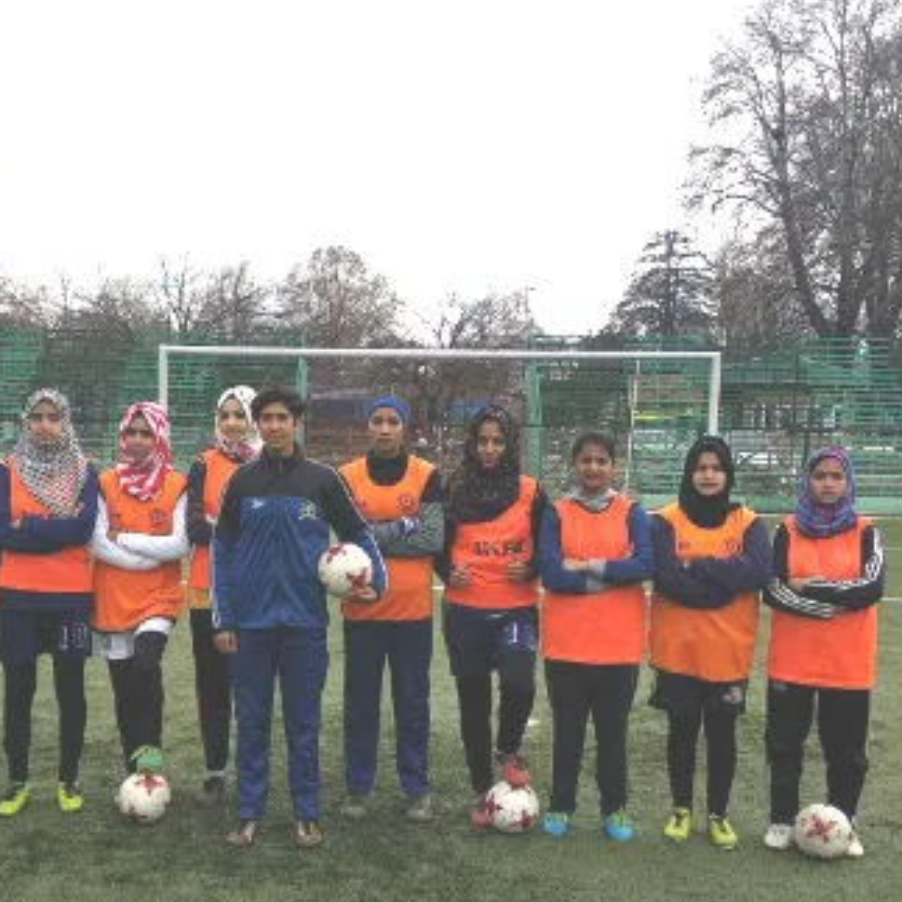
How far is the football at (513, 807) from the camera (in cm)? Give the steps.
Edges: (488, 807), (539, 807)
Actual span ~ 20.8 cm
Span in the image = 539 - 488 = 51 px
Focal length ~ 1190 px
Distance from the camera = focal length * actual span / span in the image = 1190 * 20.8 / 51 = 485.3 cm
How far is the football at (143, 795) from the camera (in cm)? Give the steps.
Edges: (115, 799), (171, 798)
Actual span ~ 23.3 cm
Span in the image = sqrt((171 - 115)**2 + (799 - 798)**2) = 56 px
Distance from the camera = focal length * actual span / span in the image = 1190 * 23.3 / 56 = 495.1 cm
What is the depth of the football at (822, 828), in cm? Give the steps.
Edges: (791, 838), (853, 838)
Actual span ~ 24.2 cm
Span in the image = 853 - 791 = 62 px
Distance from the camera = focal length * actual span / span in the image = 1190 * 24.2 / 62 = 464.5 cm
